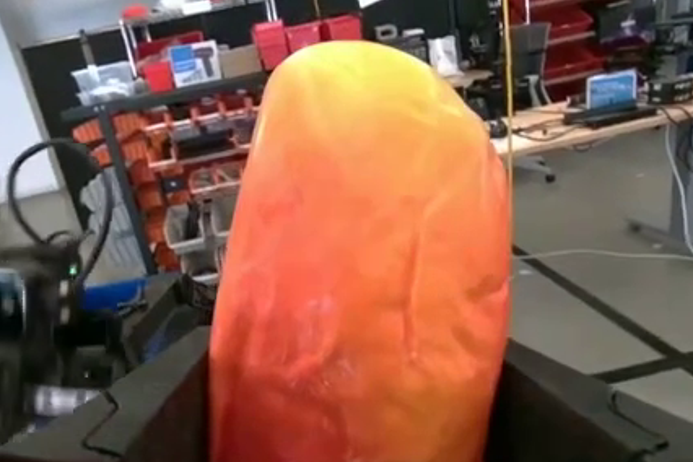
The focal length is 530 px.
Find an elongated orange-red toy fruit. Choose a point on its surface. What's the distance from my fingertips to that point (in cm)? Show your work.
Where the fingertips would meet: pixel (336, 345), depth ≈ 10.9 cm
Elongated orange-red toy fruit: pixel (358, 321), depth ≈ 8.1 cm
Ahead = object depth - fingertip depth = 8.1 - 10.9 = -2.8 cm
Right of the fingertips ≈ 0.1 cm
Down from the fingertips ≈ -0.9 cm
Total distance = √(ahead² + right² + down²) = √((-2.8)² + 0.1² + (-0.9)²) = 2.9 cm
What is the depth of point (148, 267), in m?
2.703
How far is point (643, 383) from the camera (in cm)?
186.9
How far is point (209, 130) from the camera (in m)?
2.190
